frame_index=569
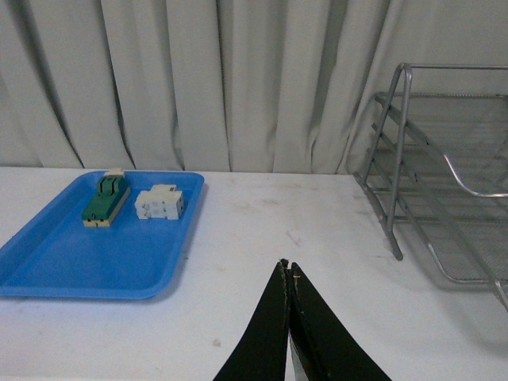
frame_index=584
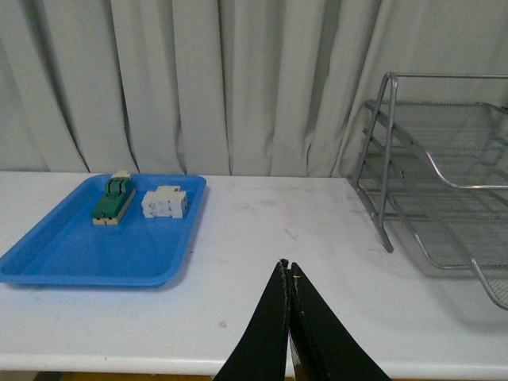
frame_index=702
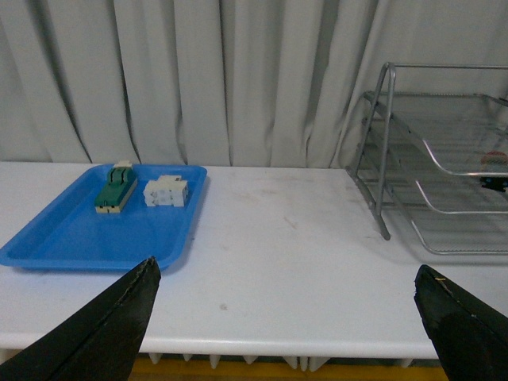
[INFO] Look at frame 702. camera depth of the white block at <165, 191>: 59 centimetres
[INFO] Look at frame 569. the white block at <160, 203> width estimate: 8 centimetres
